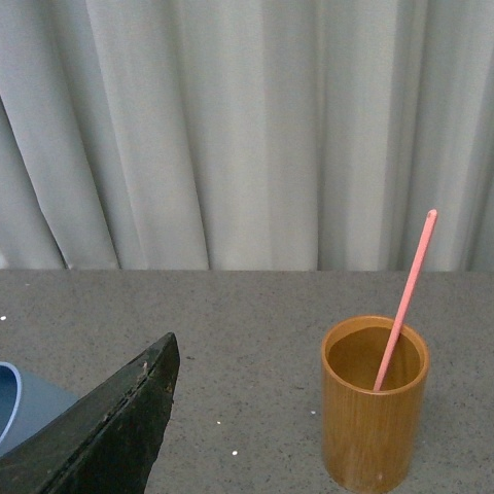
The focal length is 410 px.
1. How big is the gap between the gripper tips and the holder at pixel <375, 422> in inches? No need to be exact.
8 inches
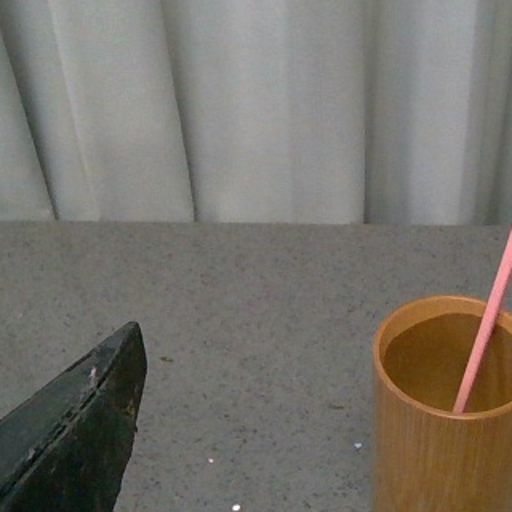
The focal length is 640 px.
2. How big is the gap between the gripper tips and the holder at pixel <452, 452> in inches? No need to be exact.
8 inches
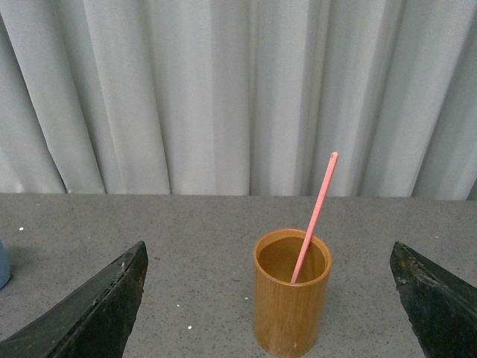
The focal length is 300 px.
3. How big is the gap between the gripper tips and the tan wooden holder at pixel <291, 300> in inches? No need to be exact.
8 inches
